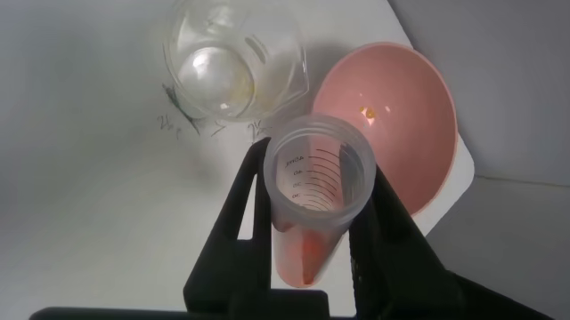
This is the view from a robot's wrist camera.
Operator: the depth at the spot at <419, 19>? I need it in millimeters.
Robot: 305 mm
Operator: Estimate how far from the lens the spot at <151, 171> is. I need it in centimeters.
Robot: 24.5 cm
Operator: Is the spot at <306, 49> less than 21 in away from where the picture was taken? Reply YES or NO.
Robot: YES
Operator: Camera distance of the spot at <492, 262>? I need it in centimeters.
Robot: 52.5 cm
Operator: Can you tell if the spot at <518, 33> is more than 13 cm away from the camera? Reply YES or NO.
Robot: YES
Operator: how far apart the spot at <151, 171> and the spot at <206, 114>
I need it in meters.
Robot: 0.067 m
